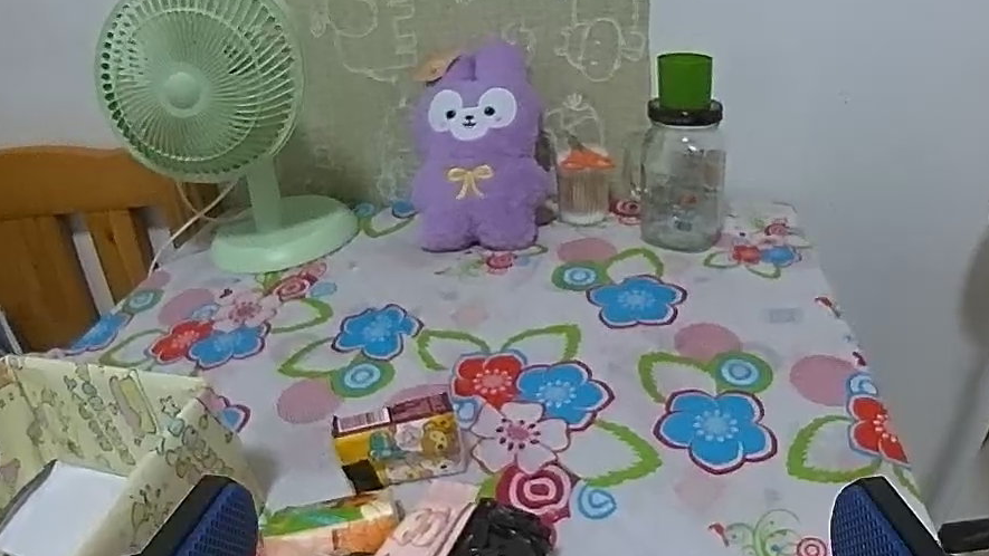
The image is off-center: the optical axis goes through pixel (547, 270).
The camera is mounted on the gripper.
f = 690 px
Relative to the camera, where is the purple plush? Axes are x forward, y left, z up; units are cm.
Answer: 66.8, 6.4, 10.0
